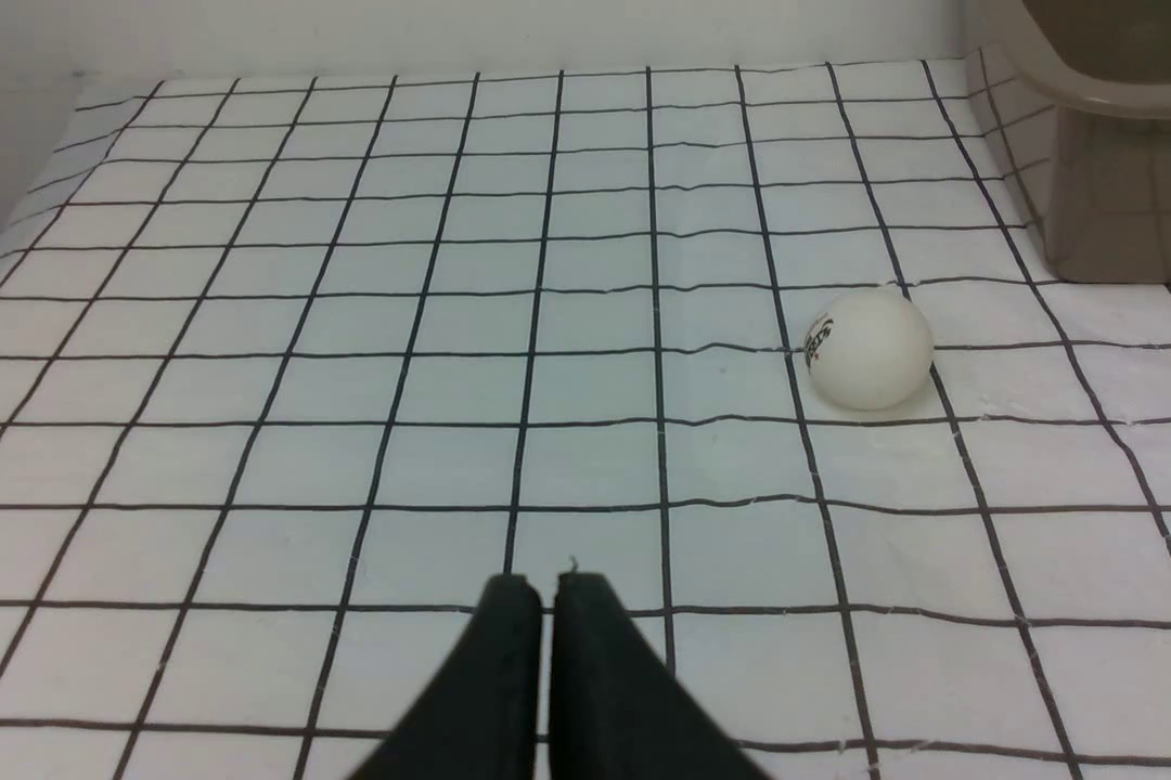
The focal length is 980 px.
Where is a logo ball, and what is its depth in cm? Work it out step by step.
Location: (866, 349)
Edges: (808, 370), (930, 329)
Span in the image = sqrt((930 - 808)**2 + (370 - 329)**2) = 129 px
Real span ~ 4.0 cm
Depth = focal length * real span / span in the image = 980 * 4.0 / 129 = 30.4 cm
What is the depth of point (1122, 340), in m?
0.348
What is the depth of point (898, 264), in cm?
39.0
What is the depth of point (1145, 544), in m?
0.283
